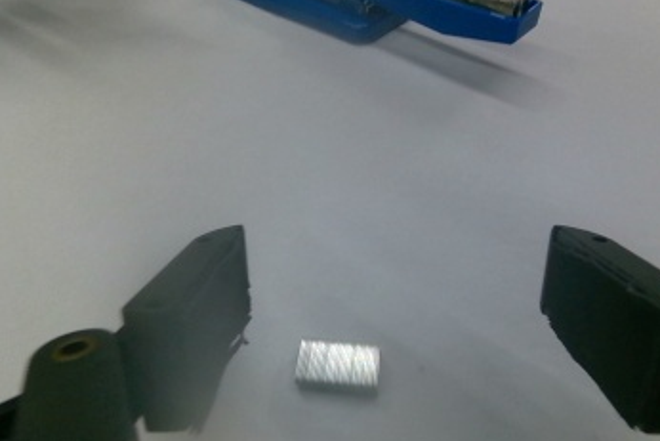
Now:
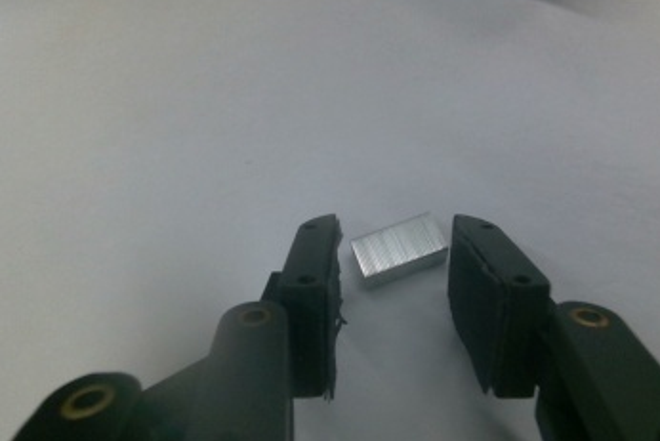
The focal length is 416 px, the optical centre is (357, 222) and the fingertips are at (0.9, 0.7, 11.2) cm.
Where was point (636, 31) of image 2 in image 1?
[556, 117]
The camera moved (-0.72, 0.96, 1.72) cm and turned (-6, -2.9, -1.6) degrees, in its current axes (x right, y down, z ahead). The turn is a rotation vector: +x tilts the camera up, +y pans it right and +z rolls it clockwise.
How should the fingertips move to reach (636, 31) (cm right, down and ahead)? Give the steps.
Match in image 1: (556, 117)
Lens distortion: small
Without the rotation = (556, 117) rotated by (6, 2.9, 1.6) degrees = (593, 72)
Parallax in x = 593 − 636 = -43 px
Pixels from centre = 593 − 357 = 236 px
Depth = (focal length × move right − pixels from centre × move ahead) ÷ parallax = (416 × (-0.72) − 236 × 1.72) ÷ (-43) = (-299.52 − 405.92) ÷ (-43) = -705.44 ÷ (-43) = 16.4 cm
Right of the camera = (x − centre x) × depth ÷ focal length = (636 − 357) × 16.4 ÷ 416 = 11.0 cm
Down from the camera = (y − centre y) × depth ÷ focal length = (31 − 222) × 16.4 ÷ 416 = -7.5 cm
From the fingertips = (right, down, depth) − fingertips = (11.0, -7.5, 16.4) − (0.9, 0.7, 11.2) = (10.1, -8.2, 5.2) cm
If I closed now, would that point be between the fingertips? no
